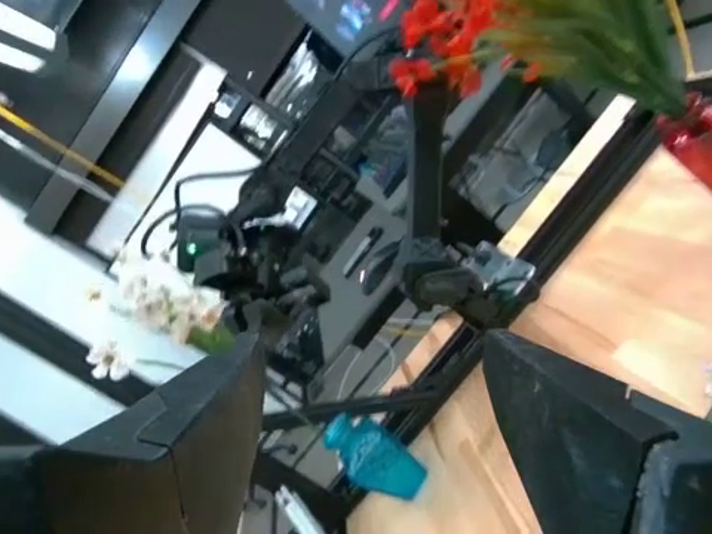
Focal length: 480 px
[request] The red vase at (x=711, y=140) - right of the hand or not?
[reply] yes
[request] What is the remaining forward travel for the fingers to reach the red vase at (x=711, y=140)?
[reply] 29.2 centimeters
